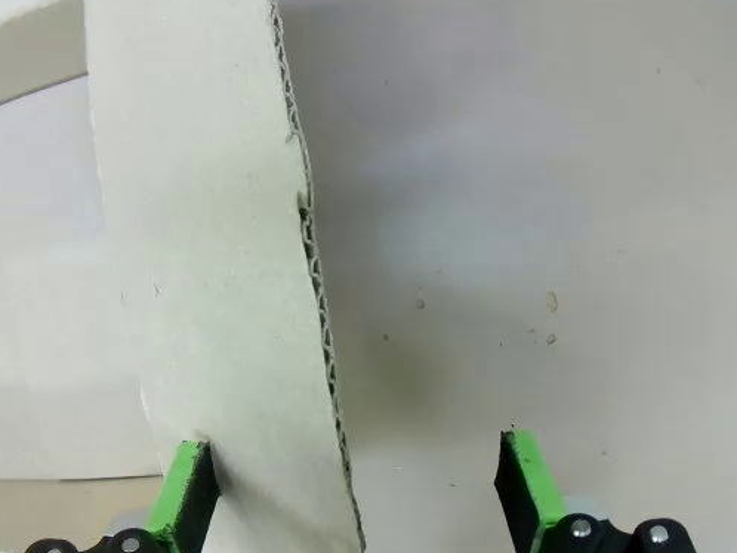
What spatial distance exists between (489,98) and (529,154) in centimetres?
3.8

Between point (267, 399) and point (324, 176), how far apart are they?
0.18 m

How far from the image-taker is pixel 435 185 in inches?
11.21

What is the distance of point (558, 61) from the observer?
28.1 cm

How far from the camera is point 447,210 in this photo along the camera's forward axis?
28.6 cm

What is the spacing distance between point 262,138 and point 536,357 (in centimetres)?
23.9

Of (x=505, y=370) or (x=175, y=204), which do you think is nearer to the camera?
(x=175, y=204)

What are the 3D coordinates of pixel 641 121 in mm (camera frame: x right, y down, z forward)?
(165, -94, 286)

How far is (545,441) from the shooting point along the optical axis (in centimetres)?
30.2

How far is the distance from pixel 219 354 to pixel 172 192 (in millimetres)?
42

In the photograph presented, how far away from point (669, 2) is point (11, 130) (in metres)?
0.42

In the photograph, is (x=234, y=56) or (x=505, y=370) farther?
(x=505, y=370)

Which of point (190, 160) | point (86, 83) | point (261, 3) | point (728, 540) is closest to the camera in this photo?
point (261, 3)

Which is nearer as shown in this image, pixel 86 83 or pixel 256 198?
pixel 256 198

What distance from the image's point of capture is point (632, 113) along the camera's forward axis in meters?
0.28

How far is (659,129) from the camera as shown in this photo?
28.7 centimetres

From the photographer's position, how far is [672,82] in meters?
0.28

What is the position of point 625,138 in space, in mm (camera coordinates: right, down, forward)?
(153, -83, 287)

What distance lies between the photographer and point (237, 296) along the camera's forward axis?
0.381ft

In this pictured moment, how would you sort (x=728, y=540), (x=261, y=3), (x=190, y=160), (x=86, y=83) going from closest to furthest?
(x=261, y=3) < (x=190, y=160) < (x=86, y=83) < (x=728, y=540)

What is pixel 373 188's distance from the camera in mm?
283

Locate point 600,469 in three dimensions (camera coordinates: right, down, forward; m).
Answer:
(0.150, 0.121, 0.306)

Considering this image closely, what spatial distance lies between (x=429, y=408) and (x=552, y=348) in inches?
3.12
